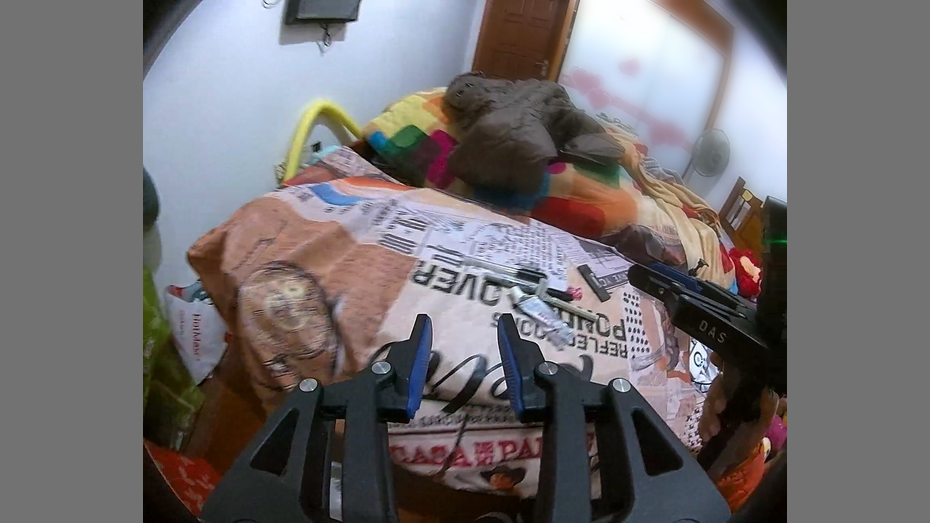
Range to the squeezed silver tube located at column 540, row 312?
Around 0.304 m
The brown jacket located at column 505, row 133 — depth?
Around 0.406 m
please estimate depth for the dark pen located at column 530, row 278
Around 0.350 m
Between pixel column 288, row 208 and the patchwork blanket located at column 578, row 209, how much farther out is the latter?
Around 0.184 m
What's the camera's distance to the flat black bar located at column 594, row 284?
Around 0.365 m
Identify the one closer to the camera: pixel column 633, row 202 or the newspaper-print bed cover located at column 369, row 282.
The newspaper-print bed cover located at column 369, row 282
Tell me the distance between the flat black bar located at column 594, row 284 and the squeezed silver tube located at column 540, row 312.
Around 0.132 m
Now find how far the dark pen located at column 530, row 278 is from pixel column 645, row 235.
Around 0.352 m
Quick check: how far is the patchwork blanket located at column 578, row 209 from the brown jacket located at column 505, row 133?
Around 0.239 m
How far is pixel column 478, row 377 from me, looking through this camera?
Around 0.245 m
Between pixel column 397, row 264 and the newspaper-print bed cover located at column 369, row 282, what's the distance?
Around 0.050 m
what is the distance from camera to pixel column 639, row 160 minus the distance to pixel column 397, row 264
Around 0.267 m
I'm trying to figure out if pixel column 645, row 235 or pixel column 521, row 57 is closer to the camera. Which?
Pixel column 645, row 235
